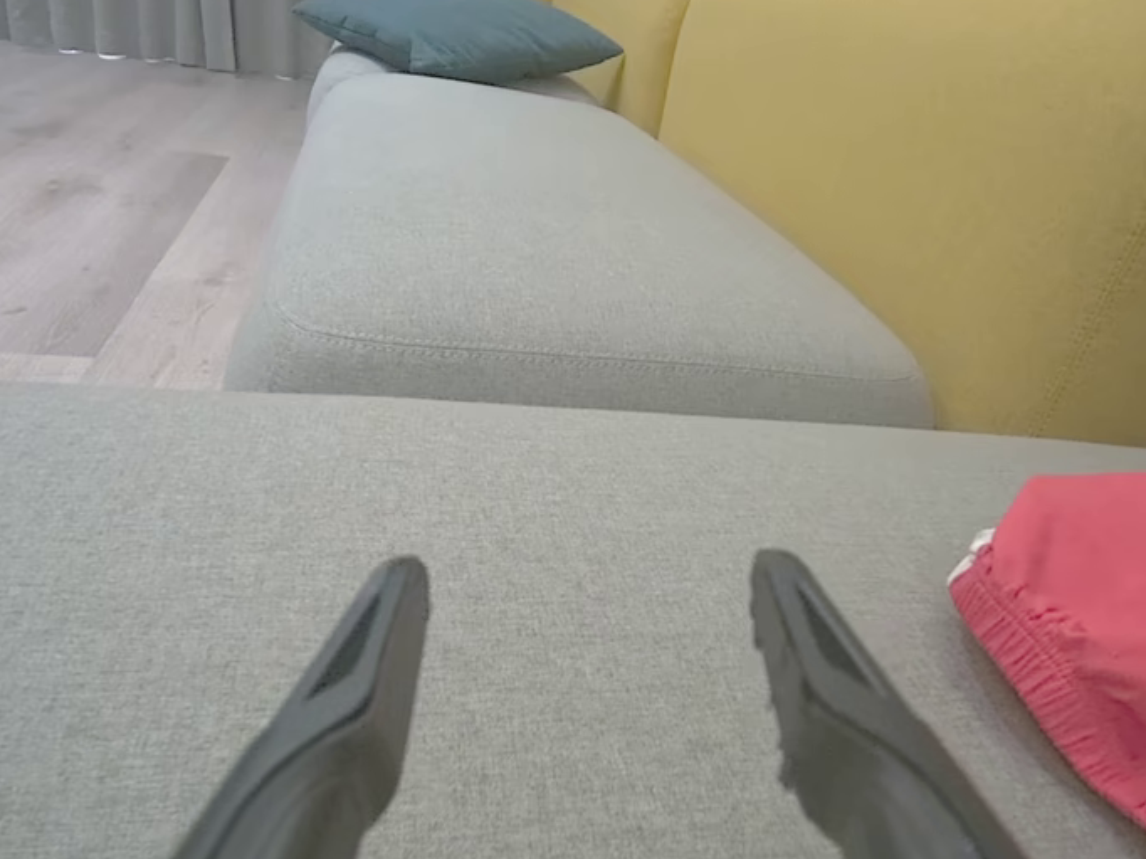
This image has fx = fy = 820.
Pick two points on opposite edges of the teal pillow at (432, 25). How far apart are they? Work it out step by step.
Physical size: about 65.2 cm
Endpoints: (297, 6), (621, 52)
Size in pixels = sqrt((621 - 297)^2 + (52 - 6)^2) = 327 px
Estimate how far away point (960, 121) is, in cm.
72.7
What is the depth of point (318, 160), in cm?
88.3
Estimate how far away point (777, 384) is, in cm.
62.6
